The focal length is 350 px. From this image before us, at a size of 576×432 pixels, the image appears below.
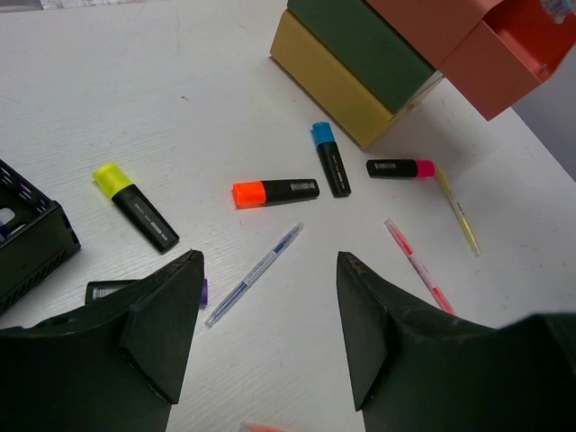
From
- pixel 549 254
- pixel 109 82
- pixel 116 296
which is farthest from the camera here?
pixel 549 254

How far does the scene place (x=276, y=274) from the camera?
381mm

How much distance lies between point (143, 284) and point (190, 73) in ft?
1.38

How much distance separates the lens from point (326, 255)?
0.41 meters

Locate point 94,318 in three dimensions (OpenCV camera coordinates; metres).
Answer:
(-0.041, 0.022, 0.077)

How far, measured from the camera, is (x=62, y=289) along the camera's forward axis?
1.019 feet

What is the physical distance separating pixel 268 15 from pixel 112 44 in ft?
0.81

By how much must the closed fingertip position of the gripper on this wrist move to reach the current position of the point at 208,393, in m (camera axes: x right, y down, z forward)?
(-0.060, 0.139, 0.164)

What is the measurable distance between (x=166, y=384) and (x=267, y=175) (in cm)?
34.4

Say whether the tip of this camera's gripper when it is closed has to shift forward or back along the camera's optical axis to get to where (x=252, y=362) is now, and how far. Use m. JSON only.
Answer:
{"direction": "forward", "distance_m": 0.187}

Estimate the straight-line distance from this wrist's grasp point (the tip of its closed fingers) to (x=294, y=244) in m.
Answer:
0.26

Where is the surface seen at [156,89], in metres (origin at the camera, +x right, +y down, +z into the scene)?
(-0.153, -0.159, 0.430)

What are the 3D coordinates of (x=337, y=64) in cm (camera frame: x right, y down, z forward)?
(7.1, -19.5, 44.2)

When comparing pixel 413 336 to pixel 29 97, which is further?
pixel 29 97

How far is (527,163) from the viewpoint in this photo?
617 mm

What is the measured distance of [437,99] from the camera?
0.61 meters

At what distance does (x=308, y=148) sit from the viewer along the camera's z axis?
1.536 ft

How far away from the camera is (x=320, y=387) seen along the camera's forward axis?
347 millimetres

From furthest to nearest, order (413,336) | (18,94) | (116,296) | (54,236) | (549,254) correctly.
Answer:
(549,254), (18,94), (54,236), (116,296), (413,336)

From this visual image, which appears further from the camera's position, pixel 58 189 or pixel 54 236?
pixel 58 189

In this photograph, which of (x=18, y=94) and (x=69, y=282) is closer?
(x=69, y=282)

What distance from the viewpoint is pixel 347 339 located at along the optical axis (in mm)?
123

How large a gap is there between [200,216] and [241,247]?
0.184ft

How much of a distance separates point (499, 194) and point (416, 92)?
273 millimetres

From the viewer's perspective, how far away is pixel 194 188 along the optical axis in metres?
0.39

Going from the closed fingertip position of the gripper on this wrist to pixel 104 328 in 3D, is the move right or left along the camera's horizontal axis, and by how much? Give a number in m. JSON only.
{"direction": "left", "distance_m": 0.030}
